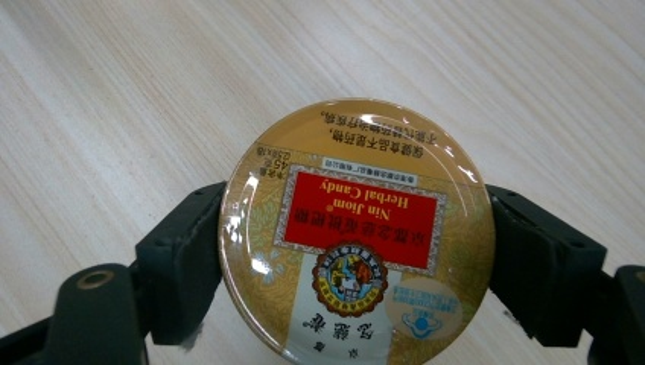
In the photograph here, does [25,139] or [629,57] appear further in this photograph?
[629,57]

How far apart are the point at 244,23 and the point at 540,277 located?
0.164 m

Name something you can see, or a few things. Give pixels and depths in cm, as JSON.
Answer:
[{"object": "round gold candy tin", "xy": [355, 231], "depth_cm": 6.9}]

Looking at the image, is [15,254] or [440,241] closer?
[440,241]

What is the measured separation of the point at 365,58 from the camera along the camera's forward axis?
0.552 ft

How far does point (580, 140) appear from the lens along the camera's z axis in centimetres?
17.0

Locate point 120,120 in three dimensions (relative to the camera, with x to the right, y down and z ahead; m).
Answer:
(-0.092, -0.029, 0.151)

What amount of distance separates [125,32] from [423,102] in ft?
0.494

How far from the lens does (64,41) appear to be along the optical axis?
0.156 metres

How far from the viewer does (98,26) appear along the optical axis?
15.8 centimetres

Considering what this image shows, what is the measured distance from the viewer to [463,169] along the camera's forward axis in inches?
2.86

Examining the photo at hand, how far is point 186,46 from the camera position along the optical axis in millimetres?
161

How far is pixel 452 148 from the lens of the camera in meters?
0.073

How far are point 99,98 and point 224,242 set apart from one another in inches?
5.01

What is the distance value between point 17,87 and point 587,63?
288mm

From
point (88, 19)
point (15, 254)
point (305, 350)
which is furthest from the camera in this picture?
point (88, 19)

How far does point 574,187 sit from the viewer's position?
0.539ft

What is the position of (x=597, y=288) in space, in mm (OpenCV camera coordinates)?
(53, 20, 63)
